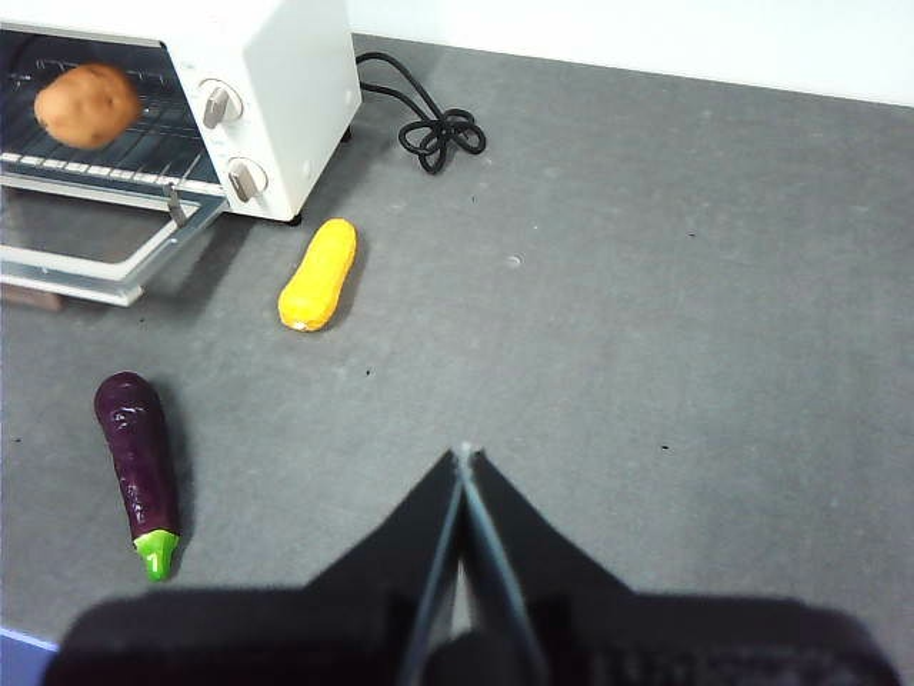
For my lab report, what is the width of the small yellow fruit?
Roughly 44 mm.
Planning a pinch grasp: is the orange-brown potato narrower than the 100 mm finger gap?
Yes.
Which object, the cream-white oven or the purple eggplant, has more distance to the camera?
The cream-white oven.
